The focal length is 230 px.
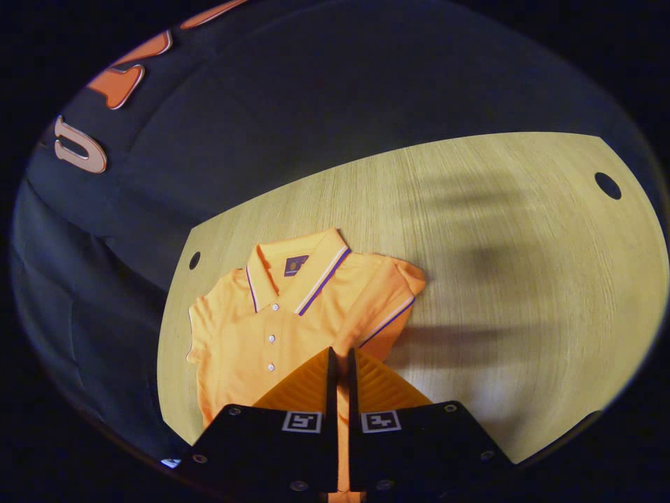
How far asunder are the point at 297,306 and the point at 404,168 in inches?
9.84

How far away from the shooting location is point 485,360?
0.448 ft

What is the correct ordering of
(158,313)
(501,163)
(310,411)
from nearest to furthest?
(310,411) < (501,163) < (158,313)

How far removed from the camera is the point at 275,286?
31.5 centimetres

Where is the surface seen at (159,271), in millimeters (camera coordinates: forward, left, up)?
(630, 637, -76)

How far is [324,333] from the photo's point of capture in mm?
237

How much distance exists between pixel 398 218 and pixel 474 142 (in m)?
0.182

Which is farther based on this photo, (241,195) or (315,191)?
(241,195)

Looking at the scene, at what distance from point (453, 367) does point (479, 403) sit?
0.168 ft

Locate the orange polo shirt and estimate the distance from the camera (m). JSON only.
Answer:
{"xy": [252, 335], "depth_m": 0.278}

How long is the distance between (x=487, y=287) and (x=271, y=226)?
32.9 centimetres

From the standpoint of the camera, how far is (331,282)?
0.270 metres

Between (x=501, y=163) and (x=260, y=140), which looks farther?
(x=260, y=140)

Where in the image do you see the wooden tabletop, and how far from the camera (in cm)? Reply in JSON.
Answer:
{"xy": [517, 279], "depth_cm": 15.2}

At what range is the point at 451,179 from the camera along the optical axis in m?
0.232

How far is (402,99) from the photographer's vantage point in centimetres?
21.0

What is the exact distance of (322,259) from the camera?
28.5cm

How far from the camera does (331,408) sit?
7.3 cm

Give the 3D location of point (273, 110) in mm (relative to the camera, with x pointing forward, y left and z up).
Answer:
(236, 81, 213)
